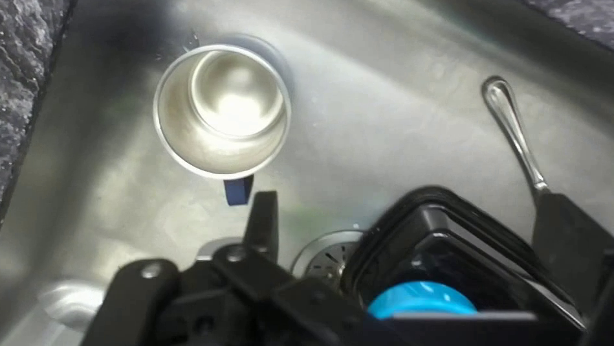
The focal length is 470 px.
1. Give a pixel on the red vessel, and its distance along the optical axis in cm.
Not in this picture.
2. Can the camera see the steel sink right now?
Yes.
